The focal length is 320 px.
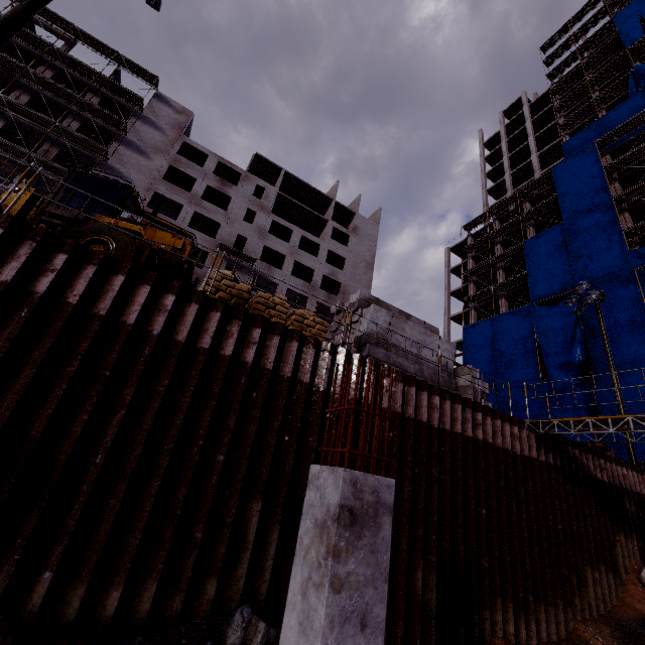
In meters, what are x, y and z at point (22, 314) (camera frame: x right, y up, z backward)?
(-5.15, 0.13, -5.54)

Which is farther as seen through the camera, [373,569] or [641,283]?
[641,283]

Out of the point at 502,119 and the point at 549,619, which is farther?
the point at 502,119

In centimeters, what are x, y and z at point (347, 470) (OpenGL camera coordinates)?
(22, -130, -285)

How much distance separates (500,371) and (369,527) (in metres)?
34.5

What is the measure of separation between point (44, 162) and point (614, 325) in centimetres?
4836

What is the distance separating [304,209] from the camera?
140ft

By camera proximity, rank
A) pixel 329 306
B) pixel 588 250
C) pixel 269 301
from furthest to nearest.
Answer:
pixel 329 306 > pixel 588 250 > pixel 269 301

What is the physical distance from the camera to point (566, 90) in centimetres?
4888

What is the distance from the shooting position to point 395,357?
34.5 ft

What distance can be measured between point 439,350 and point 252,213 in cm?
3405

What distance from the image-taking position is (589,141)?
37688 mm

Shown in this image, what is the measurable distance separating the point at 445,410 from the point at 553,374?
23688 mm

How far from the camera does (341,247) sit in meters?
43.4

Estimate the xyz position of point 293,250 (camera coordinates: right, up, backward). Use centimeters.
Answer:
(-349, 876, -3919)

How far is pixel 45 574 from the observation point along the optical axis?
4758 millimetres

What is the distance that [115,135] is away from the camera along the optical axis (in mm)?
32312

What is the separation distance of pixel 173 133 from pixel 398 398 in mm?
39834

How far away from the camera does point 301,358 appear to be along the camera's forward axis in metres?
8.18

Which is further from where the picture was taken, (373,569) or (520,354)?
(520,354)

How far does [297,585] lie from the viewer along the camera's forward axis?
279cm

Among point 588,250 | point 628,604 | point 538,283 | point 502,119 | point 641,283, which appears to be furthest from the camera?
point 502,119

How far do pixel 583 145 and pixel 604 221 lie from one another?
16.0 m
